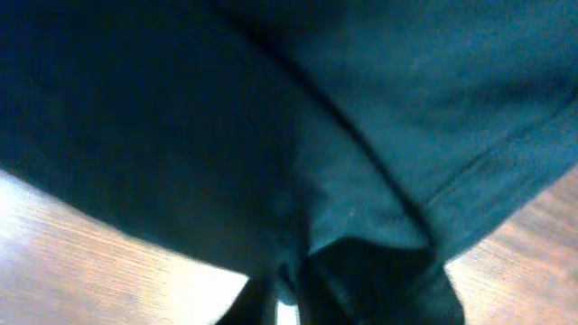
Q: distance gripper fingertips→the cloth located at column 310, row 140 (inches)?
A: 1.7
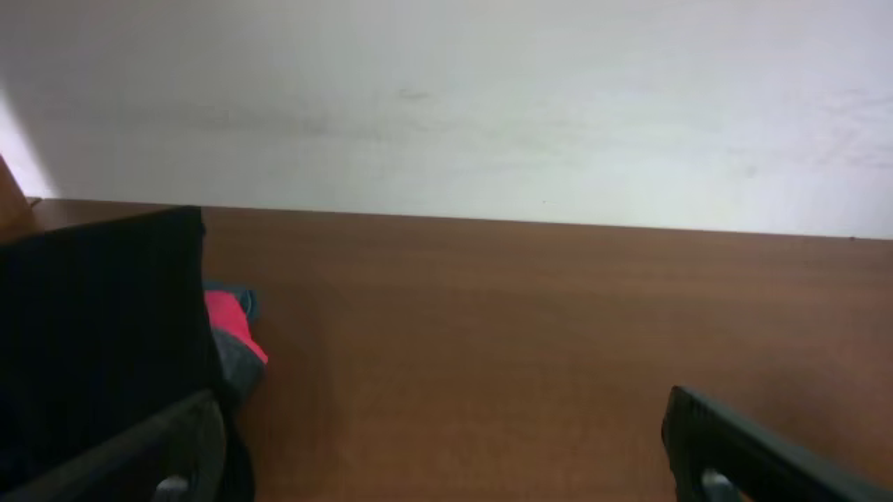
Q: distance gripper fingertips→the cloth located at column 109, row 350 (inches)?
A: 12.2
